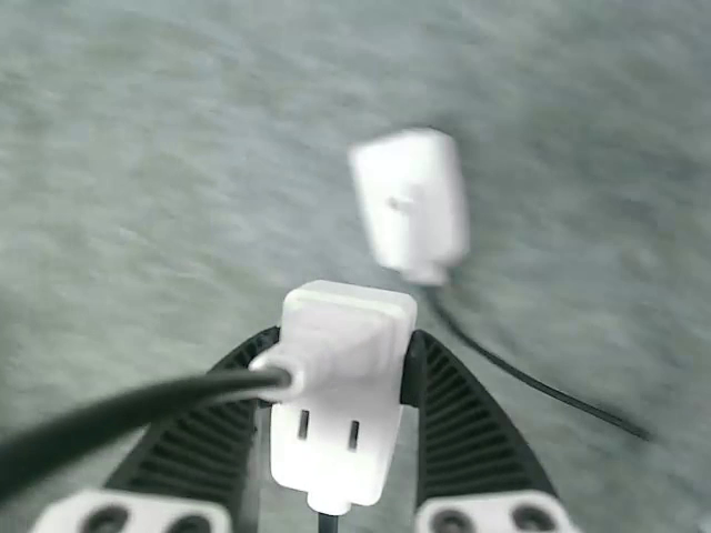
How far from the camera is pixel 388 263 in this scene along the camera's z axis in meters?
0.205

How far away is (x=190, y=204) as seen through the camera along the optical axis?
0.210 meters

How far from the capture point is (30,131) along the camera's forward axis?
0.679 feet

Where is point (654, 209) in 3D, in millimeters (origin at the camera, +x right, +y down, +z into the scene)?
(119, -24, 207)

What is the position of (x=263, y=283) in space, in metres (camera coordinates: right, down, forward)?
(-0.044, 0.007, 0.214)

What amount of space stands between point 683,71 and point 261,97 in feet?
0.556

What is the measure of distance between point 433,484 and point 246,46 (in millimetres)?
182

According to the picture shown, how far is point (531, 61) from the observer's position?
0.657 feet

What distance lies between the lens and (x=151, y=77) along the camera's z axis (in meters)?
0.203

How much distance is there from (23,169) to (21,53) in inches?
1.84

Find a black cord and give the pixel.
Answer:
(134, 414)

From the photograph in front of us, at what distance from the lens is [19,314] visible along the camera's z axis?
21.7 cm

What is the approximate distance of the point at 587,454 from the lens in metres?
0.223

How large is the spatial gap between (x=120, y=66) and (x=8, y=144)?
0.058m

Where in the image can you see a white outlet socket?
(333,416)

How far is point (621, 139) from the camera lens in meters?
0.204
